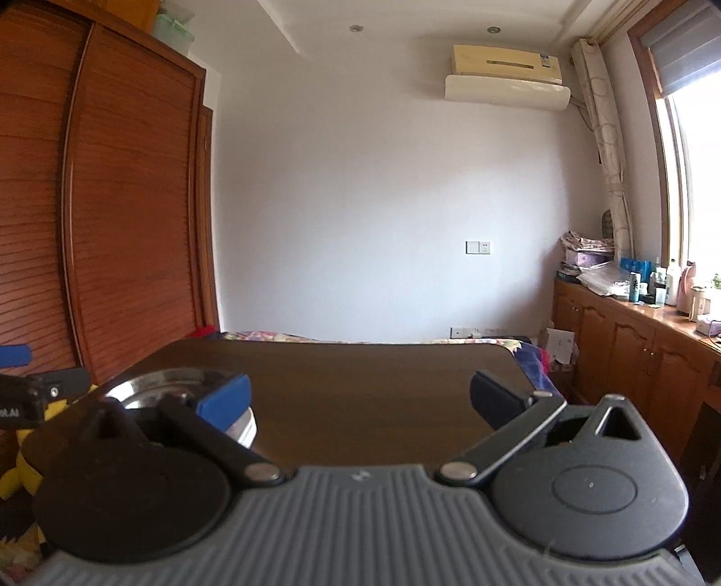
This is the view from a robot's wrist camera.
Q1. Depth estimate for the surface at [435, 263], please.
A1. It's roughly 7.3ft from the lens.

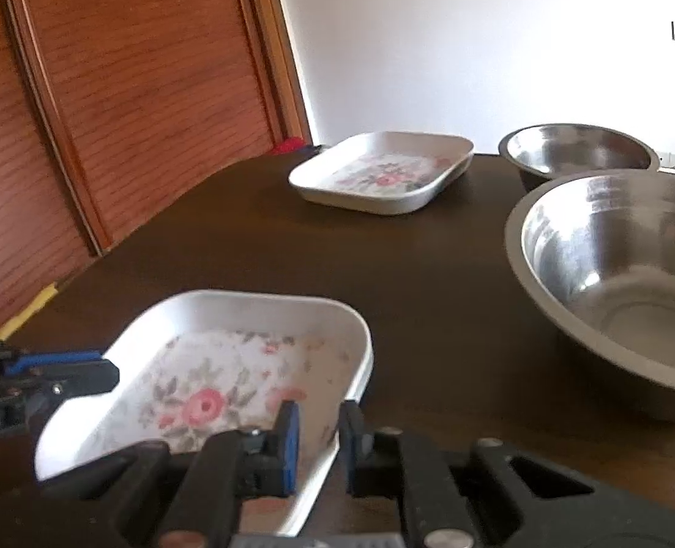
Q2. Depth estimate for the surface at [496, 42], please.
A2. It's roughly 6.0ft from the lens.

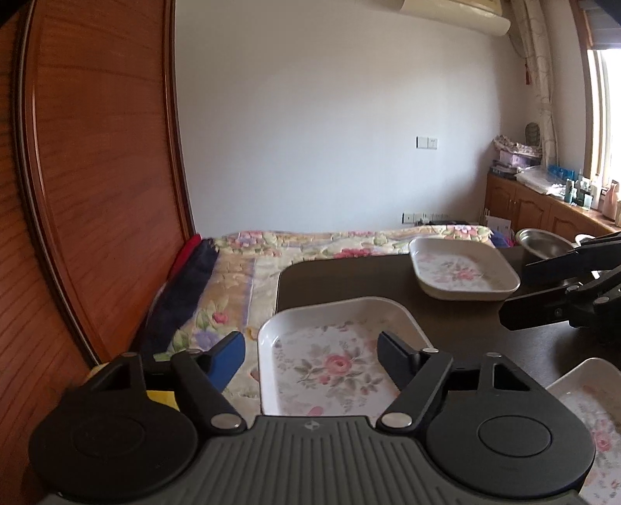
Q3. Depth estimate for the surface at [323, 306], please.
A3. It's roughly 1.0ft from the lens.

